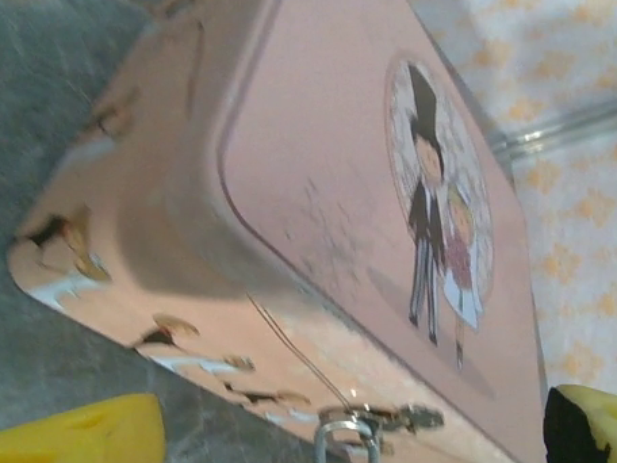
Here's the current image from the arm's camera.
please estimate depth for the spot at pixel 338,8
(Unit: cm) Number only.
18.0
please estimate depth for the spot at pixel 35,355
(Unit: cm) Number only.
16.0
please estimate depth for the spot at pixel 145,205
(Unit: cm) Number only.
11.7
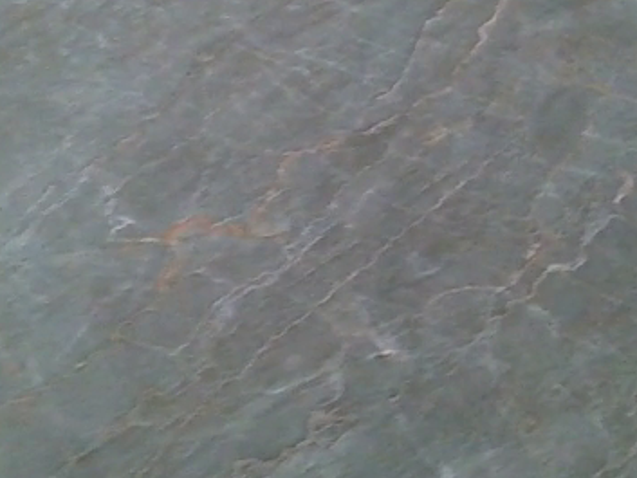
please estimate depth for the spot at pixel 540,109
(Unit: cm) Number only.
25.4
please estimate depth for the spot at pixel 85,91
(Unit: cm) Number only.
28.8
please estimate depth for the spot at pixel 462,240
(Unit: cm) Number only.
22.5
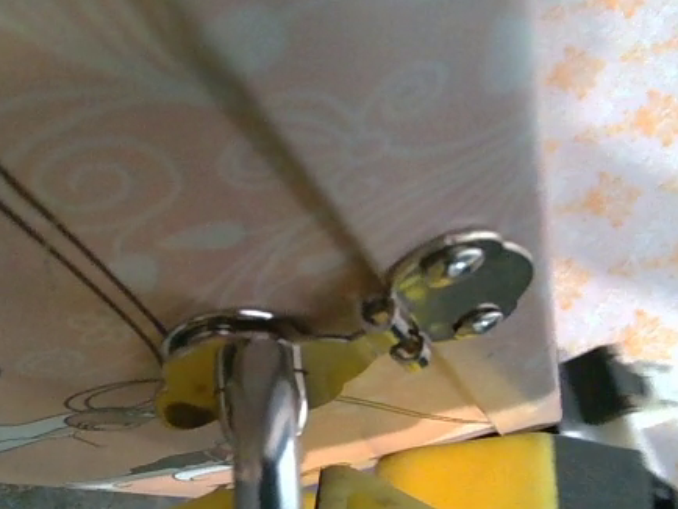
please estimate depth for the spot at pixel 496,39
(Unit: cm) Number only.
4.8
please estimate depth for the spot at pixel 466,32
(Unit: cm) Number only.
4.7
please estimate depth for the spot at pixel 146,369
(Unit: cm) Number only.
7.9
